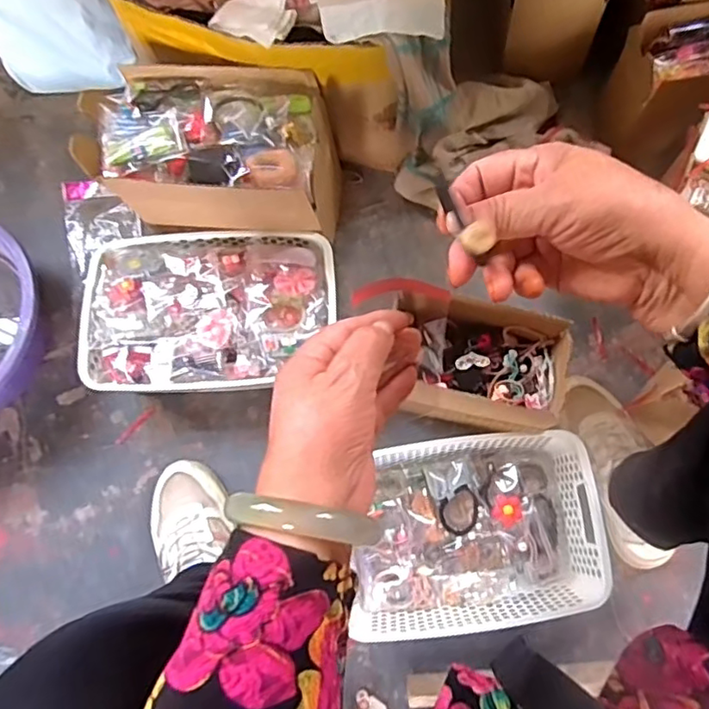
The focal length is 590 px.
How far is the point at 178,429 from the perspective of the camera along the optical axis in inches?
31.70

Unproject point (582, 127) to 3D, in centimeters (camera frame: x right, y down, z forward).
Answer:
(36.3, -35.8, 87.7)

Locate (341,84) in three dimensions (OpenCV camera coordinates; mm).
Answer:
(-12, -318, 682)

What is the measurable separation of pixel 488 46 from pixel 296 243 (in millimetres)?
530

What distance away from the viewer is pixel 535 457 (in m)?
0.756

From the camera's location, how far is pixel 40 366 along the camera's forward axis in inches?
32.48

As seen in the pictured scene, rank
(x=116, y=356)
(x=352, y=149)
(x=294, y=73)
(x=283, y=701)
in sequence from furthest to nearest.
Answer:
(x=352, y=149)
(x=116, y=356)
(x=294, y=73)
(x=283, y=701)

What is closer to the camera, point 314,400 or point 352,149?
point 314,400

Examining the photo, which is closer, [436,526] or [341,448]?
[341,448]

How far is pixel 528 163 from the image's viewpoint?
0.287m

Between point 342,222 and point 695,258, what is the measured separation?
2.121 feet

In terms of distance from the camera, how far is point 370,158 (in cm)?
82.6

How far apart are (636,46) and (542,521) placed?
618 millimetres

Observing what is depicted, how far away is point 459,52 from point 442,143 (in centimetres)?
35.4

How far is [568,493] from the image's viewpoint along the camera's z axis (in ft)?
2.337

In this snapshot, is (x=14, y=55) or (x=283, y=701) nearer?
(x=283, y=701)

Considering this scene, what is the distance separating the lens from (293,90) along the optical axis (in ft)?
2.212

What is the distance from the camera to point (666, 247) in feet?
0.826

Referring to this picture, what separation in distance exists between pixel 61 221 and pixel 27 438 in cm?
30.5

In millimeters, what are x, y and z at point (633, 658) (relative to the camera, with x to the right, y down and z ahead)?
(178, 192, 367)

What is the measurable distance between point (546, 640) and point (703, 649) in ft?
1.284

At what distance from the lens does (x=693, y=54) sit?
0.726 metres

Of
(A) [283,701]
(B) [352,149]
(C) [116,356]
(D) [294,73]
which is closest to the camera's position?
(A) [283,701]
